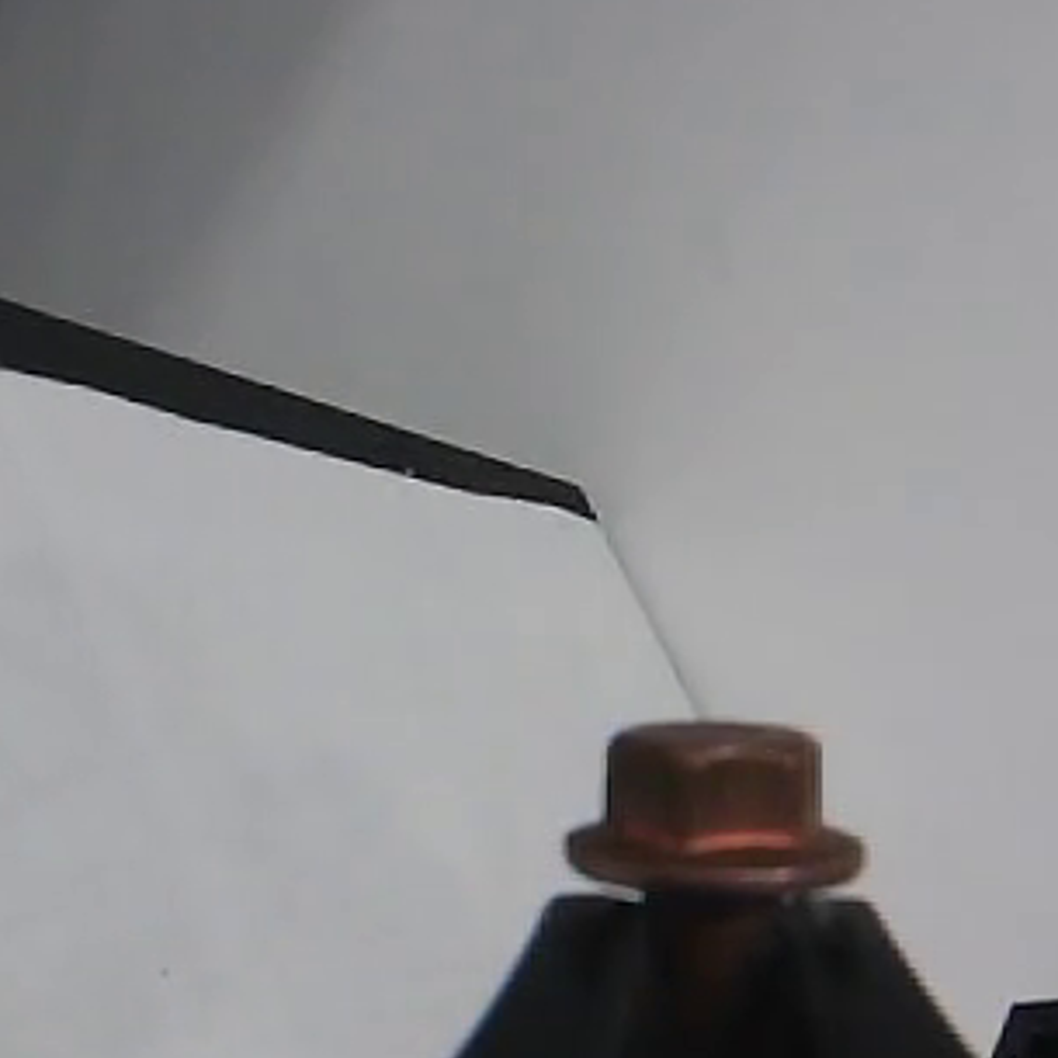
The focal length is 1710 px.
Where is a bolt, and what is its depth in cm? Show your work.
Location: (716, 809)
Opposite edges: (714, 723), (714, 889)
Size in pixels = 889 - 723 = 166 px
Real size ≈ 1.0 cm
Distance from the camera = focal length × real size / size in pixels = 1710 × 1.0 / 166 = 10.3 cm
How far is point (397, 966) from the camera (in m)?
0.556
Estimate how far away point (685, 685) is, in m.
0.876
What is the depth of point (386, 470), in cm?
75.4
